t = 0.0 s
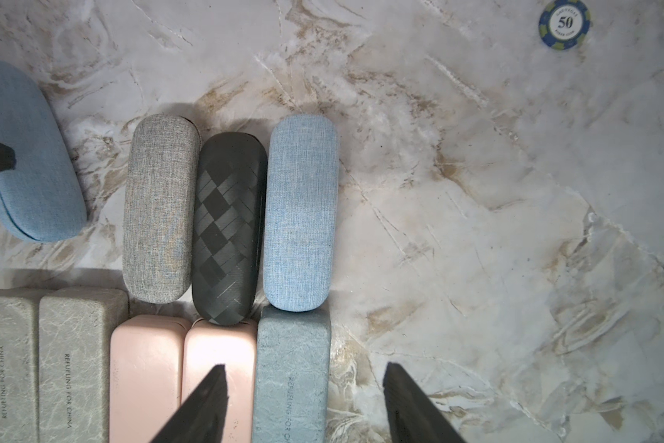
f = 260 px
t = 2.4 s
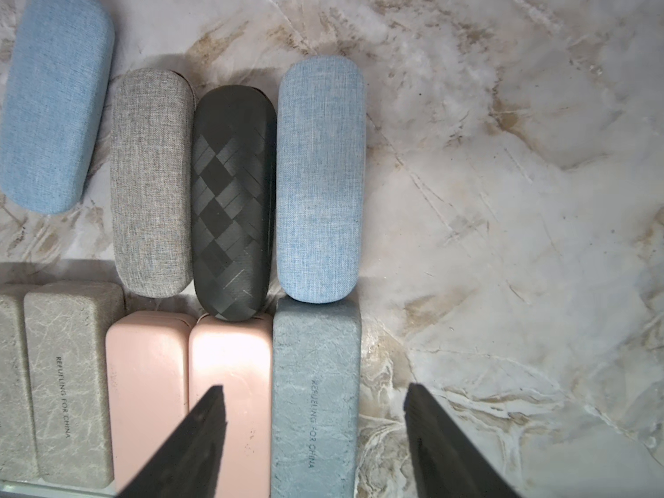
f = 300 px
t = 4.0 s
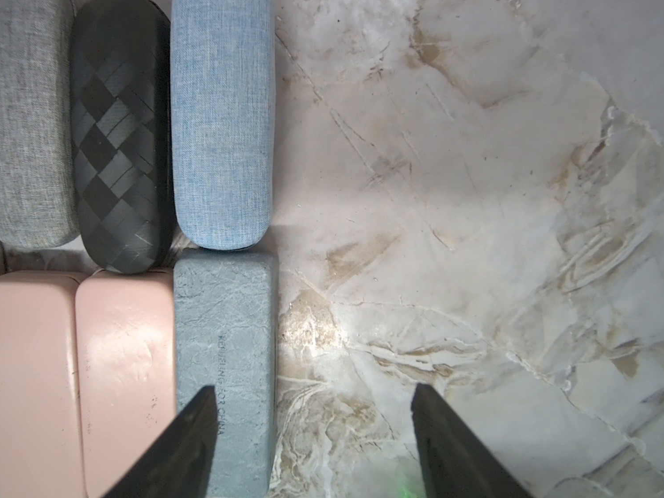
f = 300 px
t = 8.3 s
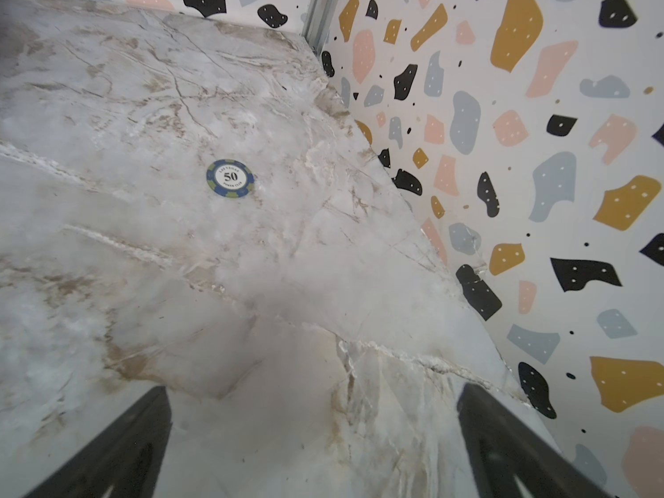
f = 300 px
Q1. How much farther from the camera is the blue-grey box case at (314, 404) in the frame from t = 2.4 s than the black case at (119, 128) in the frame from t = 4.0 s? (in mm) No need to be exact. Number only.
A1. 45

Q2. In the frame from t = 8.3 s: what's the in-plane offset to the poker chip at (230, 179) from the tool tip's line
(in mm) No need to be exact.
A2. 78 left, then 10 up

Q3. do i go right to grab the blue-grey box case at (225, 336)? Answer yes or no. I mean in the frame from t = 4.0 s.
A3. no

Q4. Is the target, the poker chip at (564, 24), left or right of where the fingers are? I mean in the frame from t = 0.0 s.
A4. right

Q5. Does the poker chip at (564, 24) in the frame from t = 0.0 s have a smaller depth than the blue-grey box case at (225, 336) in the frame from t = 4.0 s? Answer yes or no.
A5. no

